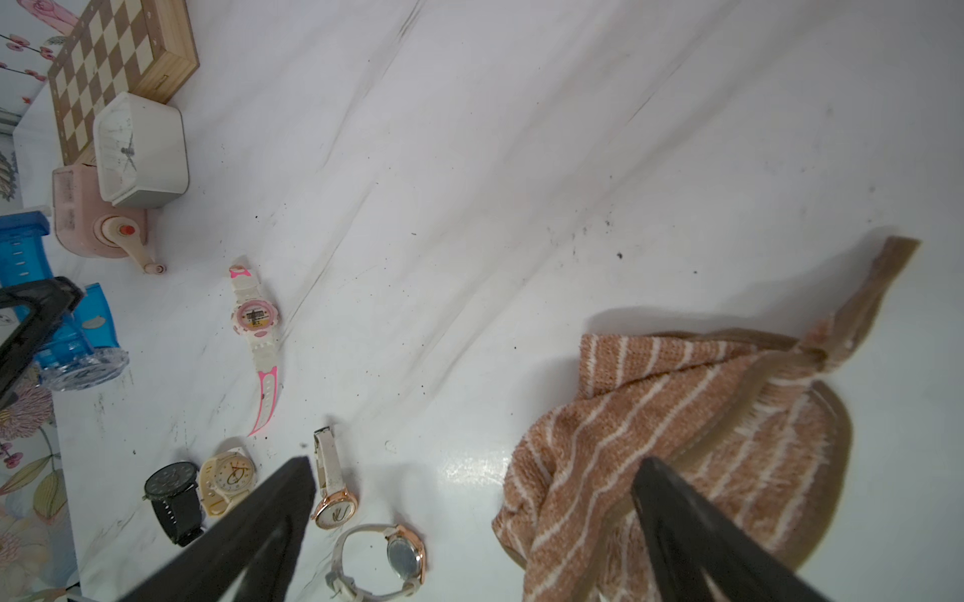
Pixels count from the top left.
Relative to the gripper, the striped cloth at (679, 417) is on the right.
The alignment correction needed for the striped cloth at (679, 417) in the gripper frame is 0.093 m to the right and 0.029 m down.
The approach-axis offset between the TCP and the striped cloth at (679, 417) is 0.050 m.
